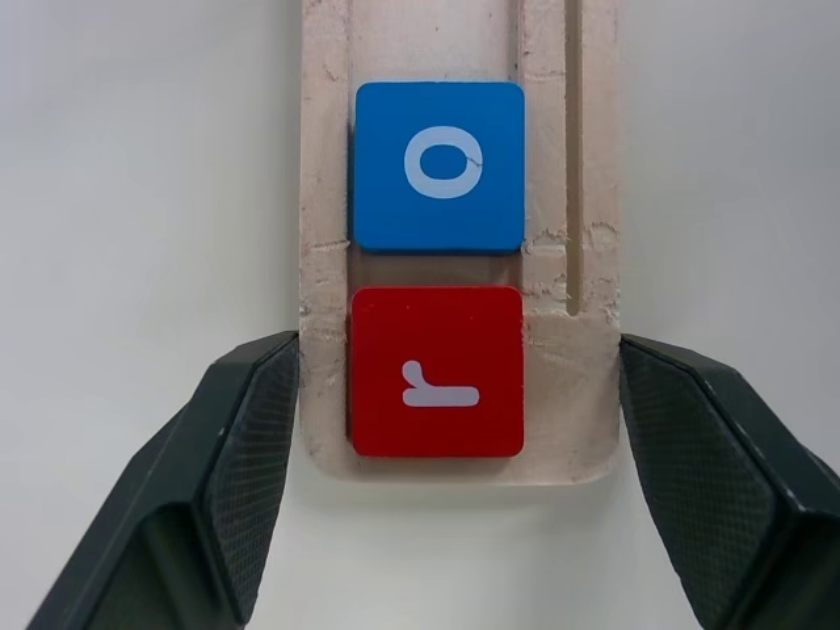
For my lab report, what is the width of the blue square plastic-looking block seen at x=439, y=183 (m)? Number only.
0.032

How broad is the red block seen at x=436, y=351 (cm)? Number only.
3.1

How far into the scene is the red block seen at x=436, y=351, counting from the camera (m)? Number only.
0.094

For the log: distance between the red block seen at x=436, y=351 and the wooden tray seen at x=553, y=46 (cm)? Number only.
6.3

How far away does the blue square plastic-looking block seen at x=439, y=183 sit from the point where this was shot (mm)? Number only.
96

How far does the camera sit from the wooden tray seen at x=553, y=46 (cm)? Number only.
9.9

